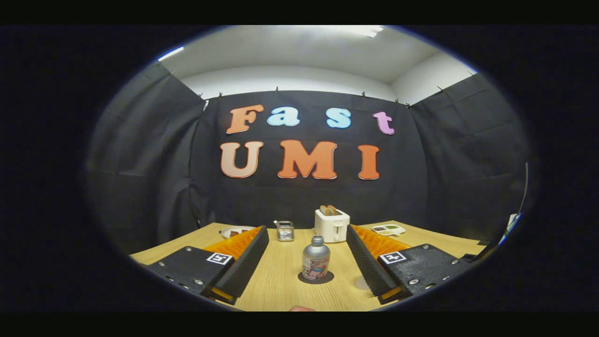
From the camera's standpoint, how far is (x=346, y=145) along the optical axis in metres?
1.038

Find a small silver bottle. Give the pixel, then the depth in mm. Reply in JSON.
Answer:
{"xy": [316, 259], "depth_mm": 347}

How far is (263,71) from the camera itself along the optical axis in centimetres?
125.1

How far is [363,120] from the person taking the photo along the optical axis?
1056 mm

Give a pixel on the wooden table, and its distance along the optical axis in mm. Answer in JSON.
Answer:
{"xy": [280, 285], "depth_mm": 321}

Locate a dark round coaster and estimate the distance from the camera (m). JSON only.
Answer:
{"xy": [318, 282], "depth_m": 0.340}

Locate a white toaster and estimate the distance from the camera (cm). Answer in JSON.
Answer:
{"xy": [332, 225], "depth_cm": 65.1}

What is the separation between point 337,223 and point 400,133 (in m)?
1.016

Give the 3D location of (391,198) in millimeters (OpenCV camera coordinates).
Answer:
(670, 208, 1015)

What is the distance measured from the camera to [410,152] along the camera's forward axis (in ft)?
3.293

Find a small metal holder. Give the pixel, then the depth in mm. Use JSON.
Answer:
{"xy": [284, 230], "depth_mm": 748}

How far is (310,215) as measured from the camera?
100.5 cm

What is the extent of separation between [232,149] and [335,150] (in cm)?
74.8

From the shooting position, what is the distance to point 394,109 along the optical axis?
1073 millimetres

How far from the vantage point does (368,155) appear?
1034 millimetres

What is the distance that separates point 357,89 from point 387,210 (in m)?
1.383

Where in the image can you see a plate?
(236, 231)

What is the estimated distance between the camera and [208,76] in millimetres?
1175

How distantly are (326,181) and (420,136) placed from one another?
0.969m

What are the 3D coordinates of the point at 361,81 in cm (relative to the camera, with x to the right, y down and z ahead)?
(66.0, -122.2, 134.2)
